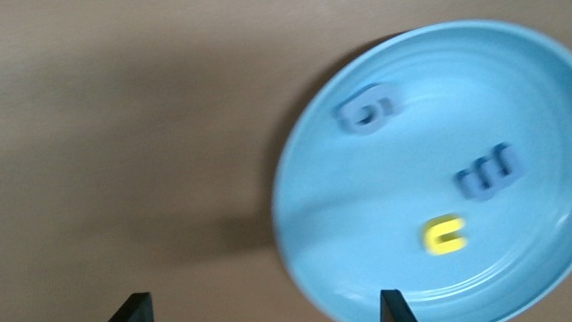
Operator: Is the blue plate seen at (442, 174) on the gripper's right or left side?
Robot: right
Operator: how much further does the gripper need to advance to be level with the blue plate
Report lengths in cm.
Robot: 7.7
Operator: how far is the blue plate off the gripper line vertically in the hand cam
Report lengths in cm. Positive means up.
Robot: +3.9
